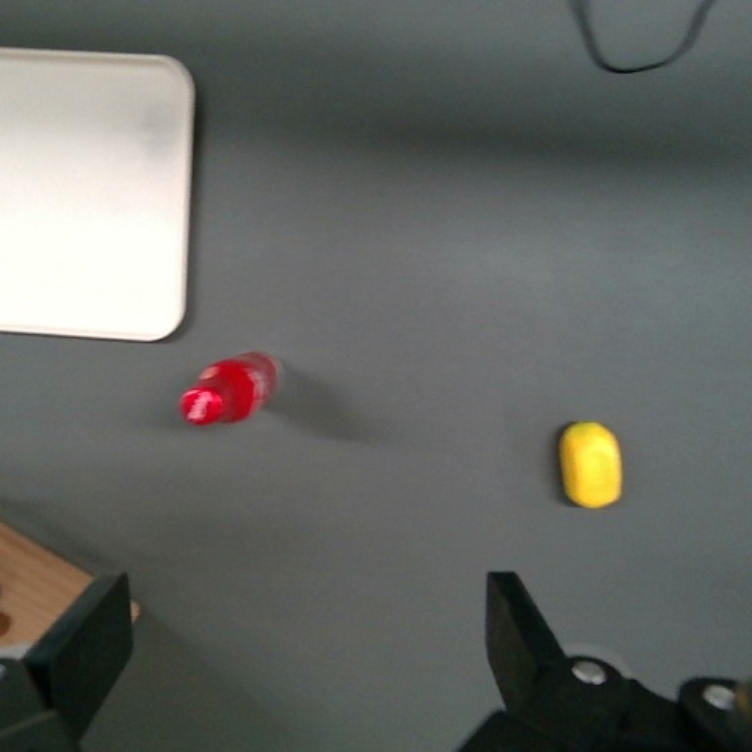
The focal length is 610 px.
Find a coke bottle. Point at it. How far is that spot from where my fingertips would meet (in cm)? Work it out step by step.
Where the fingertips would meet: pixel (301, 584), depth ≈ 15.5 cm
Coke bottle: pixel (229, 392), depth ≈ 44.3 cm
Forward = object depth − fingertip depth = 44.3 − 15.5 = 28.8 cm
Right of the fingertips ≈ -7.1 cm
Down from the fingertips ≈ -4.2 cm
Total distance = √(forward² + right² + down²) = √(28.8² + (-7.1)² + (-4.2)²) = 30.0 cm
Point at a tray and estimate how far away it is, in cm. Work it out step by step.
Position in the image: (3, 188)
Edge pixels: (0, 331), (15, 48)
Span in pixels = √((15 − 0)² + (331 − 48)²) = 283 px
True span ≈ 27.4 cm
Depth = focal length × true span ÷ span in pixels = 610 × 27.4 ÷ 283 = 59.1 cm
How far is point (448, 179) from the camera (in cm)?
56.9
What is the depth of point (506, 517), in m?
0.599
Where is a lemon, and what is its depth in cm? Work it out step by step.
Position in the image: (591, 464)
Edge pixels: (590, 422), (590, 508)
Span in pixels = 508 − 422 = 86 px
True span ≈ 7.9 cm
Depth = focal length × true span ÷ span in pixels = 610 × 7.9 ÷ 86 = 56.0 cm
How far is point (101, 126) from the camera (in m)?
0.579
